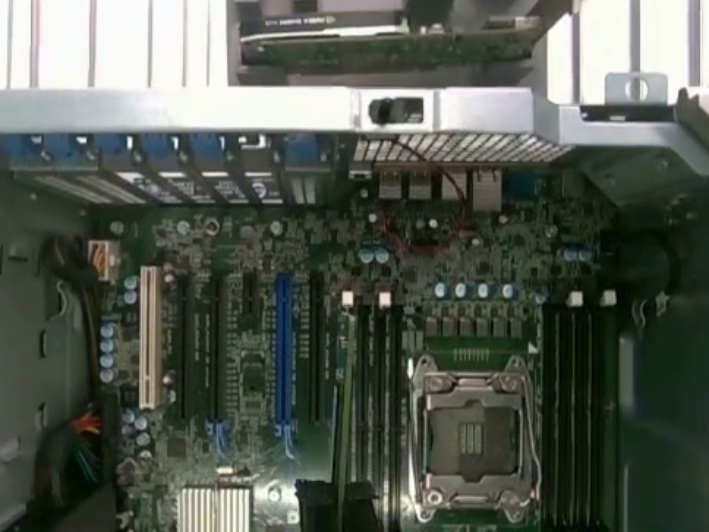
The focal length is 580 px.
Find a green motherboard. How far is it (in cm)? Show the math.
Position in the image: (252, 317)
Edges: (105, 392), (615, 378)
Apparent size = √((615 - 105)² + (392 - 378)²) = 510 px
True size ≈ 31.7 cm
Depth = focal length × true size / apparent size = 580 × 31.7 / 510 = 36.1 cm
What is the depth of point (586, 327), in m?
0.35
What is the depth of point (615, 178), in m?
0.29
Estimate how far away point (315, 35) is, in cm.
30.0
